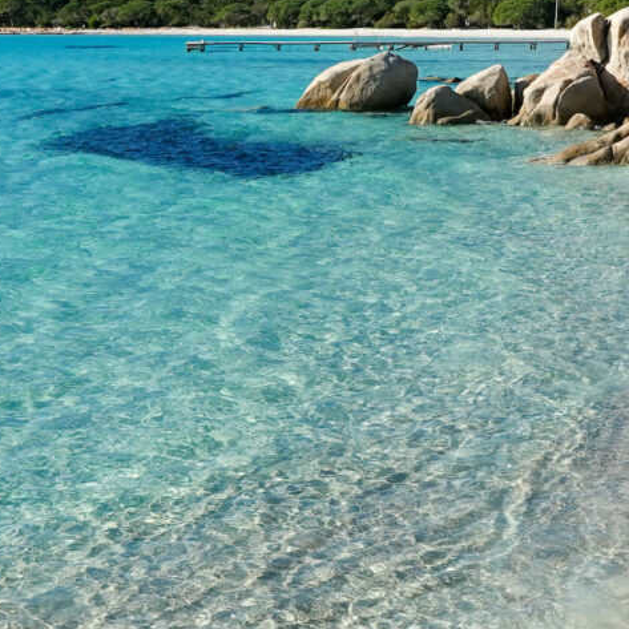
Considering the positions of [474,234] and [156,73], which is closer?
[474,234]

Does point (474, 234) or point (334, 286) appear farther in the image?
point (474, 234)

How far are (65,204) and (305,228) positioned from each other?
4695 mm

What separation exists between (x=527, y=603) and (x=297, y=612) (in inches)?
45.2

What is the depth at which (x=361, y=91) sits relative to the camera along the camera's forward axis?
105ft

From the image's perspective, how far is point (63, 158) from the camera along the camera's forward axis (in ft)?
79.6

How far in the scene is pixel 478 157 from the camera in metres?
22.6

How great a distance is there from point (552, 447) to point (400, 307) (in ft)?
13.1

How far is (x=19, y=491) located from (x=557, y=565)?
3.40 metres

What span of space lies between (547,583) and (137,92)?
38298mm

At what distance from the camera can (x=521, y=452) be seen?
23.5ft

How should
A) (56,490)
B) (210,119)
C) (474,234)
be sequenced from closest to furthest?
1. (56,490)
2. (474,234)
3. (210,119)

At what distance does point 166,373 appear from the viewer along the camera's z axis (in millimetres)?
9192

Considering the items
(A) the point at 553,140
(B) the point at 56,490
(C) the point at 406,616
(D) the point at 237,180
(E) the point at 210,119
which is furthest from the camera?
(E) the point at 210,119

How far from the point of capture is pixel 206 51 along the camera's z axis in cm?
7943

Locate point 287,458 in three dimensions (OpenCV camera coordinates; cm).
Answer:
(-17, 96, 730)

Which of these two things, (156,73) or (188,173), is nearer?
(188,173)

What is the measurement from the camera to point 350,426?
7.82 meters

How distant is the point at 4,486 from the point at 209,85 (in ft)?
129

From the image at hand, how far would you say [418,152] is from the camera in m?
23.7

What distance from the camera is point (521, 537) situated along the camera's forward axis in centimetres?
599

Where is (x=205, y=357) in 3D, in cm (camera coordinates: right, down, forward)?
(-94, 38, 964)

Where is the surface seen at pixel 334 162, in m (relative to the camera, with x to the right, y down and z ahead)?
(0.44, -3.11, 22.61)
